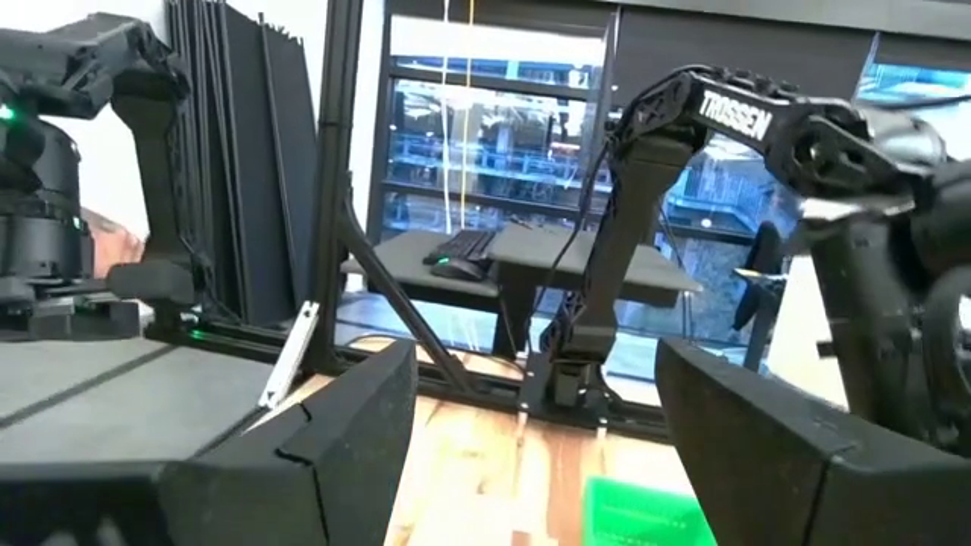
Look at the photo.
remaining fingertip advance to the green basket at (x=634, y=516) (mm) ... 244
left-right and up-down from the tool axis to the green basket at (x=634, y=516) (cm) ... 11 to the right and 31 down
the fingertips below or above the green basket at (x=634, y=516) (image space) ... above
